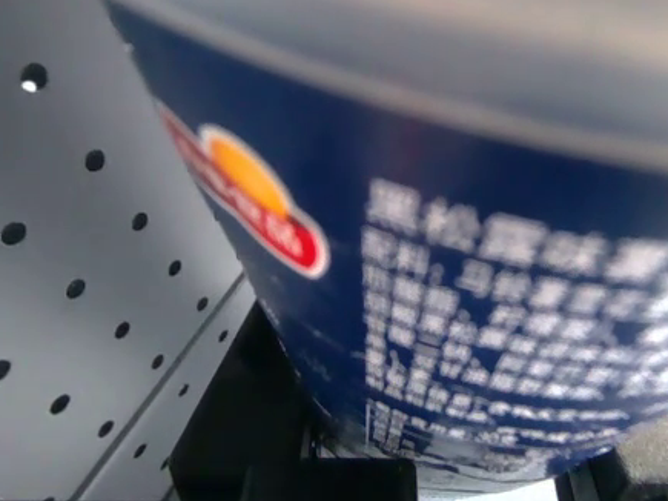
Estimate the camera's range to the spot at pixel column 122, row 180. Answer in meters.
0.123 meters.
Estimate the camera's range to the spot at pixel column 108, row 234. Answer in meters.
0.126 meters.
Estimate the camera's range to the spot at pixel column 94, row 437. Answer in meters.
0.152 meters.
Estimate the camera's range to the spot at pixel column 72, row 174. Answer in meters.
0.112 meters.
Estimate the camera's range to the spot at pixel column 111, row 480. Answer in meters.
0.168 meters.
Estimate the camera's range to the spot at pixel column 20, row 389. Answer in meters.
0.124 meters.
